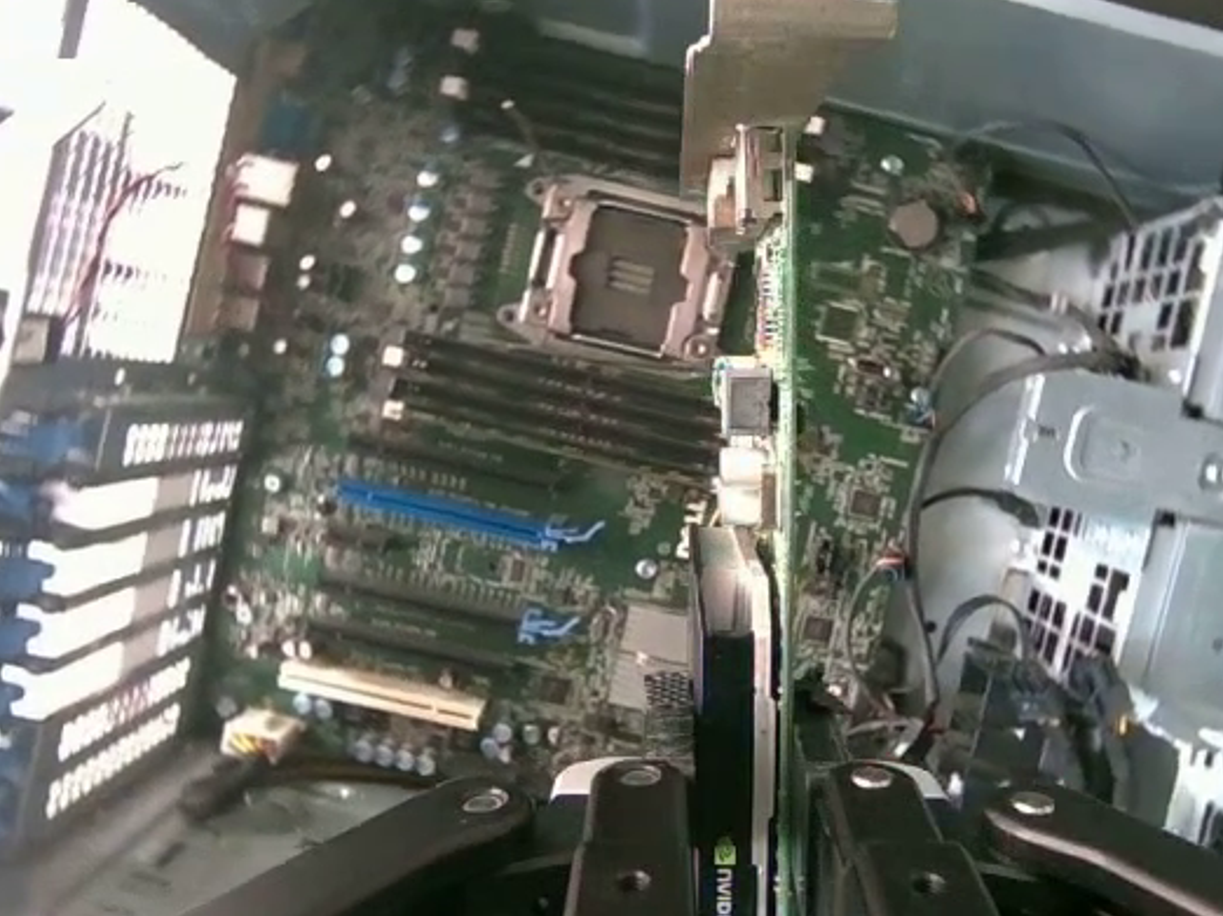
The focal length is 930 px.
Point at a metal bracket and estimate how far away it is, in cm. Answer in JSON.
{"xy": [1107, 448], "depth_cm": 32.5}
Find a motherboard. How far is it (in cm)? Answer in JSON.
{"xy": [493, 326], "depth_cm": 39.6}
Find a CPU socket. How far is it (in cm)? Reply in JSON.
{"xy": [629, 279], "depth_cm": 39.5}
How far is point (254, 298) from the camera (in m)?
0.380
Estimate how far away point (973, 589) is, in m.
0.419
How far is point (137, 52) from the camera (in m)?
0.287
